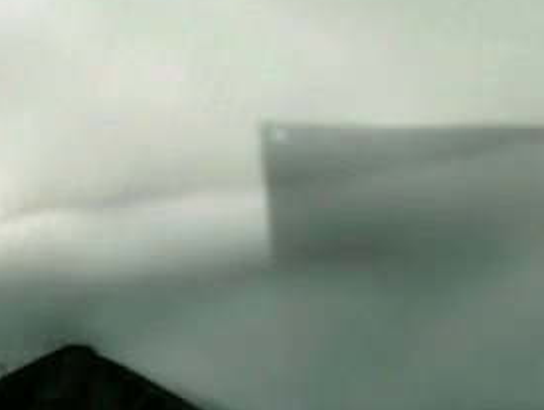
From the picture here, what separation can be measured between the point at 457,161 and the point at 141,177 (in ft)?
0.16

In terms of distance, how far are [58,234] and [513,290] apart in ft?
0.25

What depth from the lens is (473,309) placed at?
156 millimetres

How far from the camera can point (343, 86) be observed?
0.14m

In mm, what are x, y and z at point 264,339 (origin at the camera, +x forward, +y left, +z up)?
(151, 1, -23)

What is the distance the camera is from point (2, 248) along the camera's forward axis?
141 mm

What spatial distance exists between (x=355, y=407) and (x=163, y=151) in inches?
2.15

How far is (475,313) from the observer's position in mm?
156

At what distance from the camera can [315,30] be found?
14.0 centimetres

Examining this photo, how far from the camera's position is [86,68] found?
0.14 m

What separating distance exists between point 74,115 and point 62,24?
0.01m

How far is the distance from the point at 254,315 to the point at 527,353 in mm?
47

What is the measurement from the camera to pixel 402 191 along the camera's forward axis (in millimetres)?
146

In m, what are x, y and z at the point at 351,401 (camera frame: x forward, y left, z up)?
(0.154, -0.013, -0.033)

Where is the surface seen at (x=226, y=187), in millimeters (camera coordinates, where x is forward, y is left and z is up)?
(143, 7, 3)

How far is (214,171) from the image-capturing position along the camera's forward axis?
14.2cm

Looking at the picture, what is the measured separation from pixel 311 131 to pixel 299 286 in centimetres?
2.6

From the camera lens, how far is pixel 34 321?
0.475 ft
